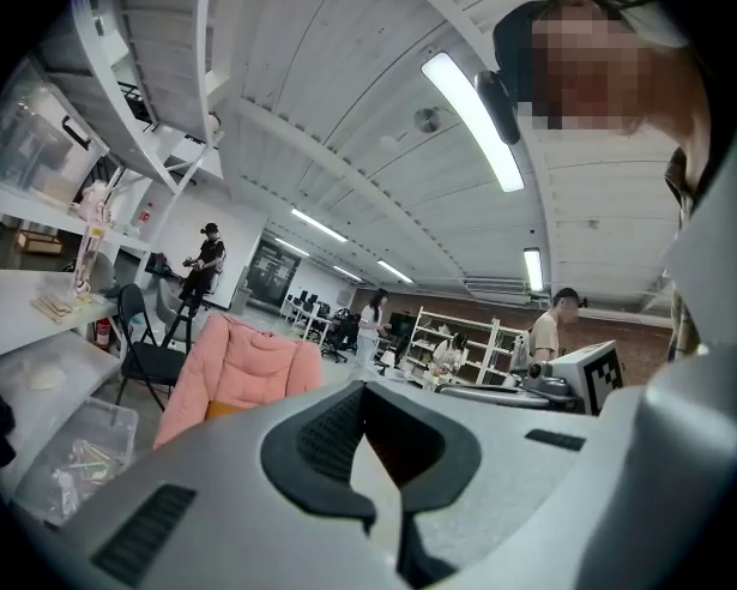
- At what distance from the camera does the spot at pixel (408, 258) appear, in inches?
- 173.8 in
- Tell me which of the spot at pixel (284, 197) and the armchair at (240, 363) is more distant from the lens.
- The spot at pixel (284, 197)
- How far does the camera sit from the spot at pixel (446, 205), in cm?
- 223.3 cm
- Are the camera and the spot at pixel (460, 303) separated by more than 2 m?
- Yep
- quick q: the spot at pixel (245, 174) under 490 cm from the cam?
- Yep
